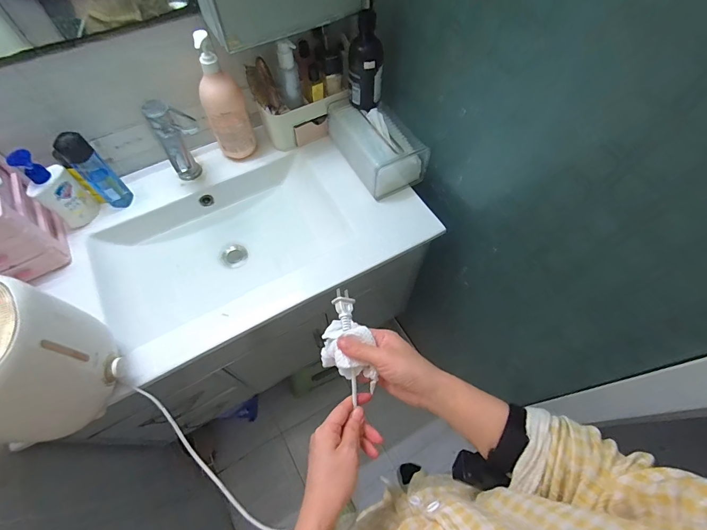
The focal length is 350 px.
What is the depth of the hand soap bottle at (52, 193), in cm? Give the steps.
Edge pixels: (11, 152), (93, 219)
Physical size ≈ 19.6 cm
Apparent size = √((93 - 11)² + (219 - 152)²) = 106 px
Distance = focal length · physical size / apparent size = 350 · 19.6 / 106 = 64.7 cm
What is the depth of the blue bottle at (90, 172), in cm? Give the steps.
Edge pixels: (57, 135), (128, 206)
Physical size ≈ 19.1 cm
Apparent size = √((128 - 57)² + (206 - 135)²) = 100 px
Distance = focal length · physical size / apparent size = 350 · 19.1 / 100 = 66.9 cm
